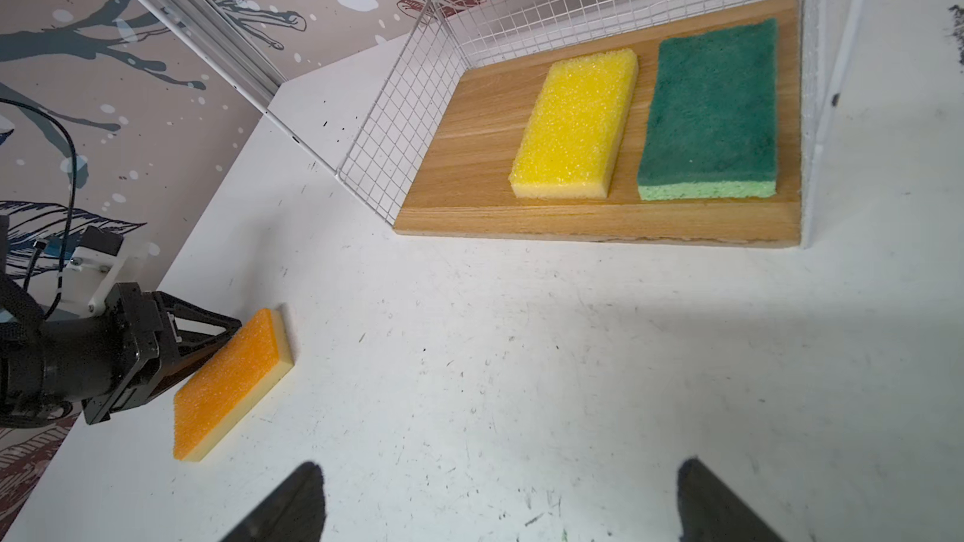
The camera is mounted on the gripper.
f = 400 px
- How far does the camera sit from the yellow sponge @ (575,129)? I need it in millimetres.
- 280 mm.
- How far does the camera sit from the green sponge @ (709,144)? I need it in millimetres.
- 224 mm.
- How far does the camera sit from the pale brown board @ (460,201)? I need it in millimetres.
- 331 mm.
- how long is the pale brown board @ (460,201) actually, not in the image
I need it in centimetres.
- 28.6 cm.
